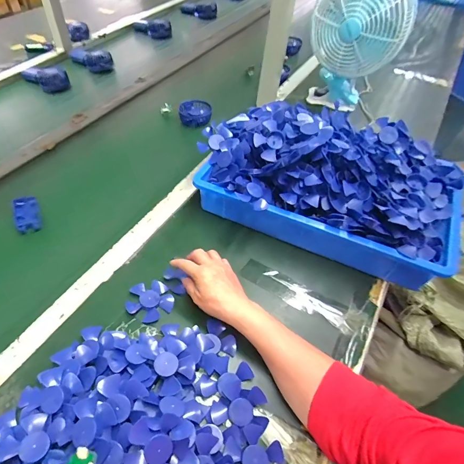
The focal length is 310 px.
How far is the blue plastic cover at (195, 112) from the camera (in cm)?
85.3
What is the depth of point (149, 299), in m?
0.489
